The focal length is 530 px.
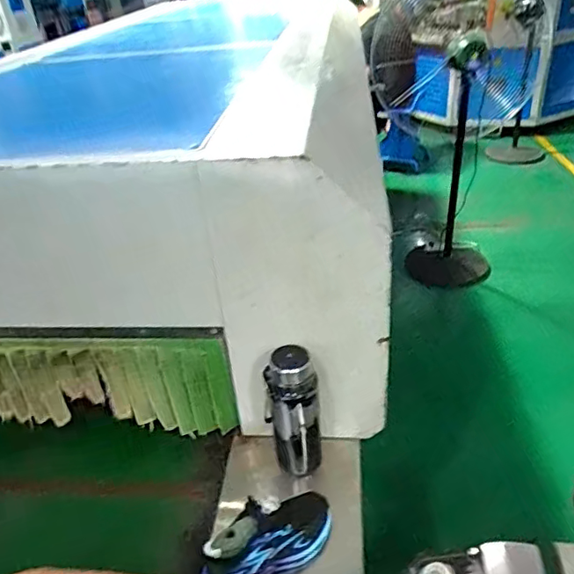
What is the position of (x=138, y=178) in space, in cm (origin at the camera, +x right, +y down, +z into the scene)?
(-21.6, -15.8, 76.4)

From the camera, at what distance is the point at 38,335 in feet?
3.139

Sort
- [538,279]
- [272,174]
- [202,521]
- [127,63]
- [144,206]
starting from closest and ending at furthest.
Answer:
[272,174] → [144,206] → [202,521] → [127,63] → [538,279]

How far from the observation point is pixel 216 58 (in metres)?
1.426

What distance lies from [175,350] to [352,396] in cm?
32.1

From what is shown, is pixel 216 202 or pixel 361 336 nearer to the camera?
pixel 216 202

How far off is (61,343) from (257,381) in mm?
369

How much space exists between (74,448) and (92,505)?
0.128 m

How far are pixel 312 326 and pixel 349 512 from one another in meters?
0.319

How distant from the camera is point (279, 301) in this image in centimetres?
85.4

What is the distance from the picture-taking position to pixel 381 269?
2.624 feet

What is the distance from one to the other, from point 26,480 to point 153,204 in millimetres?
616

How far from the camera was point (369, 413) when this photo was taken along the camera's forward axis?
0.940 meters

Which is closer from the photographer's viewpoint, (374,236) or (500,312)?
(374,236)

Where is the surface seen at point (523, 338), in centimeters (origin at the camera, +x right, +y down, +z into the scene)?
(101.1, 22.2, 228.5)

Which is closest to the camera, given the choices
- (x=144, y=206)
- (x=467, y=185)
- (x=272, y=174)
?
(x=272, y=174)

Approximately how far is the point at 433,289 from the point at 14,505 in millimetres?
2164

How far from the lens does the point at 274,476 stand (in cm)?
94.9

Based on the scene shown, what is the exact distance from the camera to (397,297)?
109.87 inches

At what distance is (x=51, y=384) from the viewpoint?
1010mm

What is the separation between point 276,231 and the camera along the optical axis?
783 millimetres

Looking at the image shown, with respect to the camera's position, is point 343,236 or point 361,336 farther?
point 361,336

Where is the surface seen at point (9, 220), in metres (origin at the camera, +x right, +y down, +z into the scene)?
(-0.449, -0.108, 0.847)
